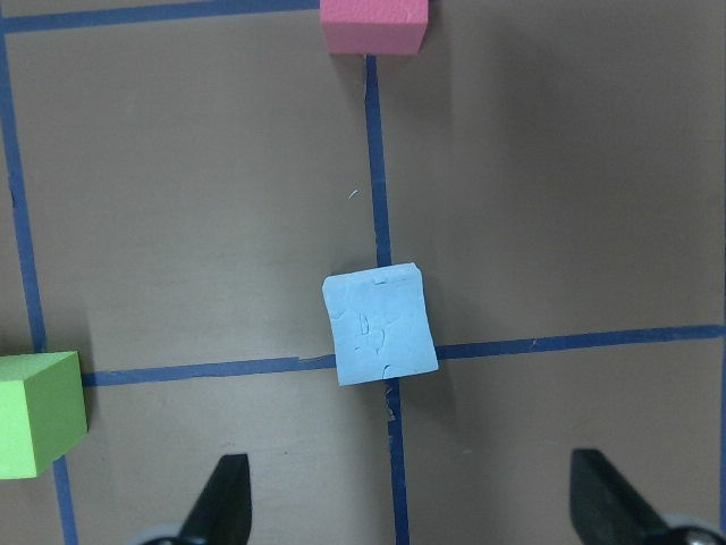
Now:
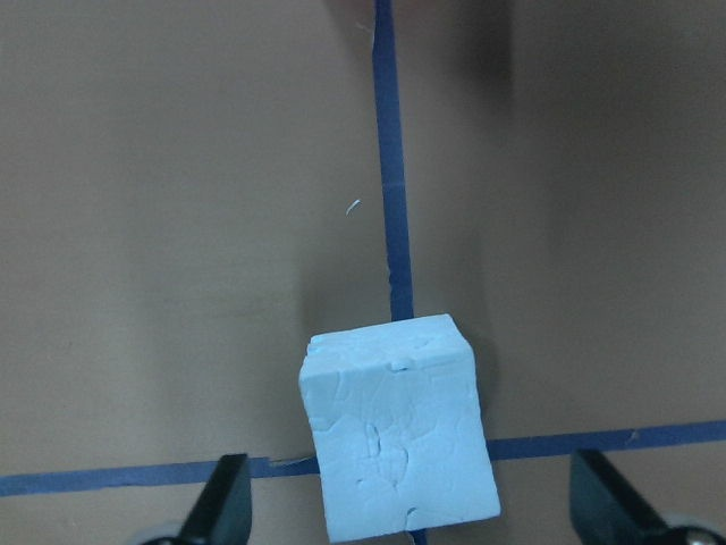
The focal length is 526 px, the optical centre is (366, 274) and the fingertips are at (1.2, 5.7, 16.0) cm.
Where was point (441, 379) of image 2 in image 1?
[403, 288]
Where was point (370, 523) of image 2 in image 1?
[363, 374]
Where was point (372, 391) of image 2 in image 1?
[364, 295]
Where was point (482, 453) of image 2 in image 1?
[427, 331]
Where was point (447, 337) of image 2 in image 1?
[408, 269]
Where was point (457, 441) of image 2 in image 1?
[413, 325]
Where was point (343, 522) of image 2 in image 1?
[347, 373]
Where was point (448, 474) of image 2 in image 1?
[408, 344]
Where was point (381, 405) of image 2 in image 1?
[369, 303]
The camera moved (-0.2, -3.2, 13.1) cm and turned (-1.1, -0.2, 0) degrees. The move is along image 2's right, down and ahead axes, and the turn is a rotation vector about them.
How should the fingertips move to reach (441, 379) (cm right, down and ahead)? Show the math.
In image 1: (403, 288)
Lens distortion: small
Corrected for the turn = (403, 288) rotated by (1.1, 0.2, 0) degrees = (405, 278)
Parallax in y = 278 - 379 = -101 px
Pixels from centre = 278 - 274 = 4 px
Depth = (focal length × move down - pixels from centre × move ahead) / parallax = (526 × (-3.2) - 4 × 13.1) / (-101) = (-1683.2 - 52.4) / (-101) = -1735.6 / (-101) = 17.2 cm
Right of the camera = (x - centre x) × depth / focal length = (441 - 366) × 17.2 / 526 = 2.5 cm
Down from the camera = (y - centre y) × depth / focal length = (379 - 274) × 17.2 / 526 = 3.4 cm
From the fingertips = (right, down, depth) - fingertips = (2.5, 3.4, 17.2) - (1.2, 5.7, 16.0) = (1.3, -2.3, 1.2) cm
Between the fingers? no
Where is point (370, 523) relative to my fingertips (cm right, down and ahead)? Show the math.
In image 1: (363, 374)
Lens distortion: small
Corrected for the turn = (363, 374) rotated by (1.1, 0.2, 0) degrees = (365, 364)
Parallax in y = 364 - 523 = -159 px
Pixels from centre = 364 - 274 = 90 px
Depth = (focal length × move down - pixels from centre × move ahead) / parallax = (526 × (-3.2) - 90 × 13.1) / (-159) = (-1683.2 - 1179) / (-159) = -2862.2 / (-159) = 18.0 cm
Right of the camera = (x - centre x) × depth / focal length = (370 - 366) × 18.0 / 526 = 0.1 cm
Down from the camera = (y - centre y) × depth / focal length = (523 - 274) × 18.0 / 526 = 8.5 cm
From the fingertips = (right, down, depth) - fingertips = (0.1, 8.5, 18.0) - (1.2, 5.7, 16.0) = (-1.1, 2.8, 2.0) cm
Between the fingers? no
